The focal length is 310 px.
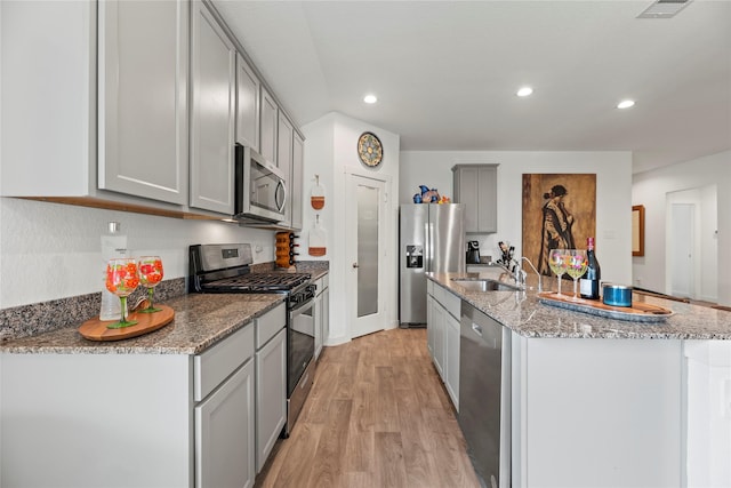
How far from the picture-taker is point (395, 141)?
436 cm

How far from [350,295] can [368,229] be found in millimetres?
877

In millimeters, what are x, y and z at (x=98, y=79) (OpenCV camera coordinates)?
(-789, -487, 918)

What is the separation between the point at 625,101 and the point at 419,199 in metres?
2.50

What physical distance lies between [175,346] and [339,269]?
8.89ft

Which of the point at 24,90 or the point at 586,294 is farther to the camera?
the point at 586,294

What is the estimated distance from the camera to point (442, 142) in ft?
15.5

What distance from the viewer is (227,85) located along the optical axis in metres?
1.73

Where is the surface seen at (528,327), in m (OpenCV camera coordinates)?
(0.57, 0.29, 1.09)

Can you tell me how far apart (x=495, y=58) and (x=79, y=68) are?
2723 millimetres

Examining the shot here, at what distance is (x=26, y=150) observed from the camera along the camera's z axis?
36.2 inches

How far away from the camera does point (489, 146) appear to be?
16.3 feet

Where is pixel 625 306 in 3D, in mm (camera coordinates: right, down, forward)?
(1056, 255, 1261)

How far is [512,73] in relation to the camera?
2797 millimetres

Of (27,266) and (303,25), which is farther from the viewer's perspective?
(303,25)

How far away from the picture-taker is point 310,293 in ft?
7.38

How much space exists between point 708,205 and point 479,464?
7.55 metres

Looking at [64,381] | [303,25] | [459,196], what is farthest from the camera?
[459,196]

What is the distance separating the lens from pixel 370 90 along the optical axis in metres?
3.12

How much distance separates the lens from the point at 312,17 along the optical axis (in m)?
2.06

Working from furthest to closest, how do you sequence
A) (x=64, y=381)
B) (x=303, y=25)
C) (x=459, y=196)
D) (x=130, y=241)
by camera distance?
(x=459, y=196), (x=303, y=25), (x=130, y=241), (x=64, y=381)

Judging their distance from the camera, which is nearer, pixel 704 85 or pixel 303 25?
pixel 303 25

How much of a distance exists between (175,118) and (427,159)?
4.40 m
